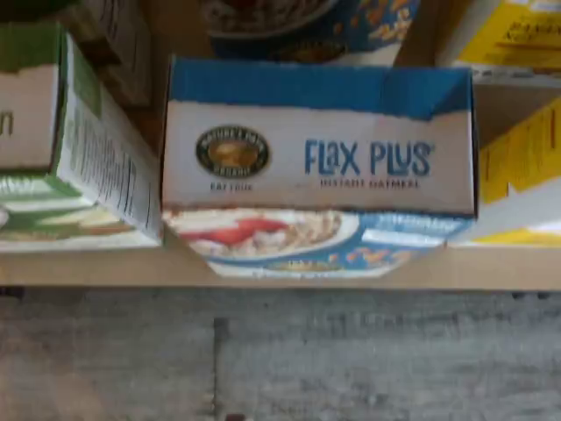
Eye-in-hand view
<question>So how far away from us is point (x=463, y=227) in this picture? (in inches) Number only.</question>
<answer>8.4</answer>
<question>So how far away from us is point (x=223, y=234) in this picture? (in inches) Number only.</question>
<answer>9.5</answer>
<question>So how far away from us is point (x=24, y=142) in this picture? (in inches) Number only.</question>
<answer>8.0</answer>
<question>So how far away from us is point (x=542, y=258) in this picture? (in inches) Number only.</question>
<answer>16.1</answer>
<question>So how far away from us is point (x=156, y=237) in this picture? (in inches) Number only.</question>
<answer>14.8</answer>
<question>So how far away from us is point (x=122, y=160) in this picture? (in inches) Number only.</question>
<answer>11.2</answer>
